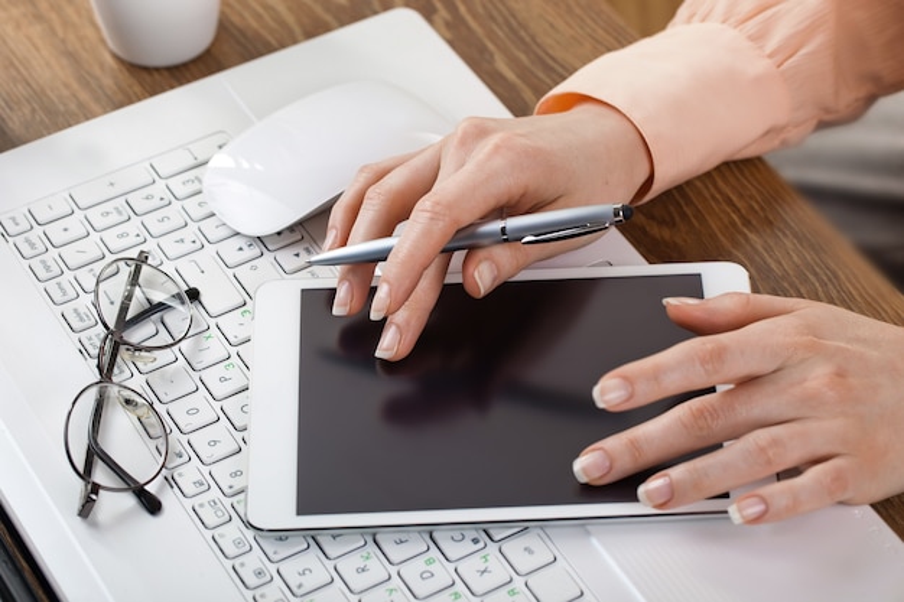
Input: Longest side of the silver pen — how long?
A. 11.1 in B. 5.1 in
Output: B
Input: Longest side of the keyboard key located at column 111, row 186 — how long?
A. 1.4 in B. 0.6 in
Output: A
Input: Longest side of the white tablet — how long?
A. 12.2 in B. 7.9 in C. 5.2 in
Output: B
